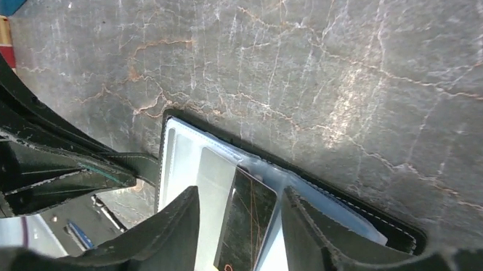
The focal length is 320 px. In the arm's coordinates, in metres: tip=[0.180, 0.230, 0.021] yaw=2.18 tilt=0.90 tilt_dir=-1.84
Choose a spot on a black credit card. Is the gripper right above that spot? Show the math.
Black credit card: at (250, 204)
Going straight down, the gripper lands at: (254, 186)
Offset right in the image: about -0.002 m
Offset up in the image: about -0.011 m
Image right, in the arm's axes = (cos(yaw), sin(yaw)) = (cos(2.18), sin(2.18)) = (-0.572, 0.820)
Image up, in the arm's axes = (-sin(yaw), cos(yaw)) = (-0.820, -0.572)
Move = offset right * image right + offset up * image up = -0.002 * (-0.572, 0.820) + (-0.011) * (-0.820, -0.572) = (0.010, 0.005) m
Goal = tip + move = (0.180, 0.230) + (0.010, 0.005) = (0.190, 0.235) m
Length of the move = sqrt(0.010^2 + 0.005^2) = 0.011 m
Lined up (within 0.02 m)? 0.011 < 0.02, so yes
